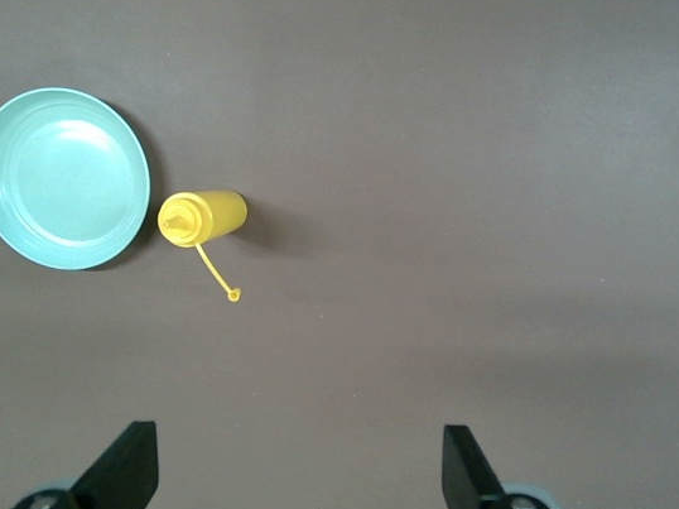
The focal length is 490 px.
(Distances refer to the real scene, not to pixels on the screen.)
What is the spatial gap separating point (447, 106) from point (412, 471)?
0.435 m

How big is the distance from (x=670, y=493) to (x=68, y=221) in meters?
0.789

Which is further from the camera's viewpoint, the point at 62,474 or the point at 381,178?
the point at 62,474

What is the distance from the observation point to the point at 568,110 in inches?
20.62

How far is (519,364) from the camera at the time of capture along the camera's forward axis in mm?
572

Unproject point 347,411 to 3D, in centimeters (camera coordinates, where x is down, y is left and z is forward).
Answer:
(19.0, -1.0, 59.1)

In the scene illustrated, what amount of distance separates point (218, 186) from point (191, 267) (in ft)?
0.330

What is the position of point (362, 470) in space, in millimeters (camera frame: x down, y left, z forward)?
(268, -29, 604)

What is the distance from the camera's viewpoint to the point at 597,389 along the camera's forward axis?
573mm

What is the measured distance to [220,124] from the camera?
0.541 metres

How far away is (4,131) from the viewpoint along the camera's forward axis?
536 millimetres

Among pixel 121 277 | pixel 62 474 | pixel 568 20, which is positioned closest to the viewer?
pixel 568 20

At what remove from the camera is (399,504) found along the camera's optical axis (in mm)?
610

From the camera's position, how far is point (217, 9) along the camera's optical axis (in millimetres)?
522

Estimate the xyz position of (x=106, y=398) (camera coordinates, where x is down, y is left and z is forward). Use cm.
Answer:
(18.0, 29.1, 60.3)

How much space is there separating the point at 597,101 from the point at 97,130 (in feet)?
1.795

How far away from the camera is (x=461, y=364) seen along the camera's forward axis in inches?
22.64

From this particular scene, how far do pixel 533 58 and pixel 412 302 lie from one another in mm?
293

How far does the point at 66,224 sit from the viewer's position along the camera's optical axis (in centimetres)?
56.1

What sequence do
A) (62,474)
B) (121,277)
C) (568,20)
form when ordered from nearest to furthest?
(568,20), (121,277), (62,474)

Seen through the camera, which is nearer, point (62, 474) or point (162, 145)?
point (162, 145)

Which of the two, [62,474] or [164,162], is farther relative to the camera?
[62,474]

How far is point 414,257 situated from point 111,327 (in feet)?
1.223
